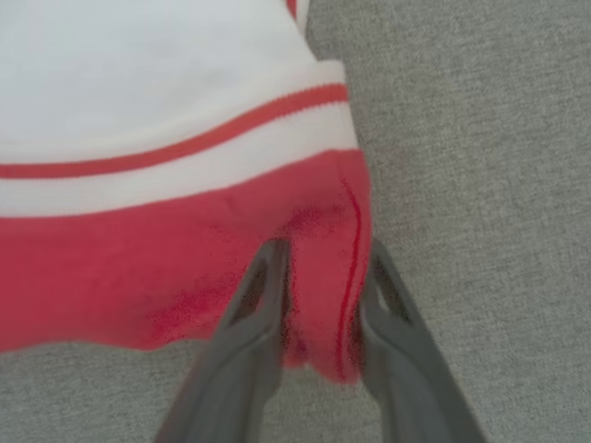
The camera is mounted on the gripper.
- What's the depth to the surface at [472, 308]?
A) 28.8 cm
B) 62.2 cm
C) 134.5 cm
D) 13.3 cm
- D
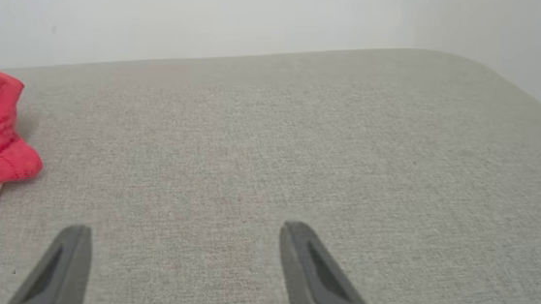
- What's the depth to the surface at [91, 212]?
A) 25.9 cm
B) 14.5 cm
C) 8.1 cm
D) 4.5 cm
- A
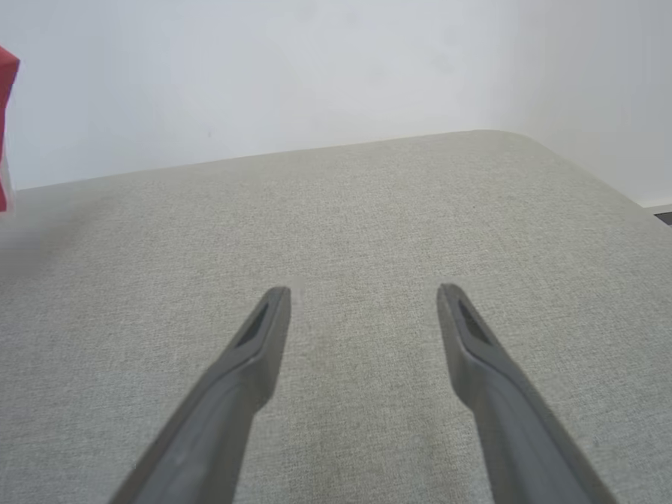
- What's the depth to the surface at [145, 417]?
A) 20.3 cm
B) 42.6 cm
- A
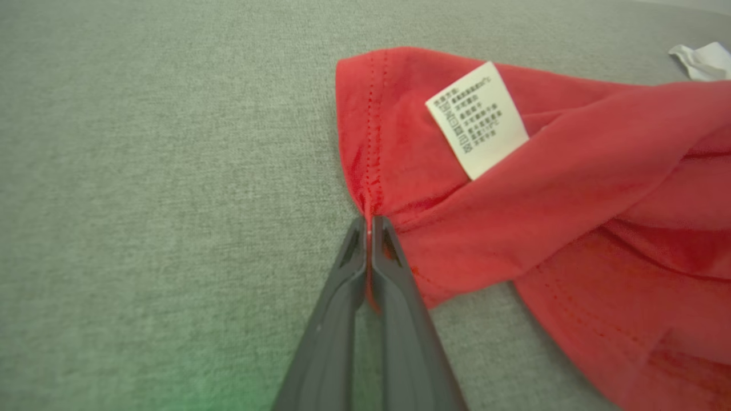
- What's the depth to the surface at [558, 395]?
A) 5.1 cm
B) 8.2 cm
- B
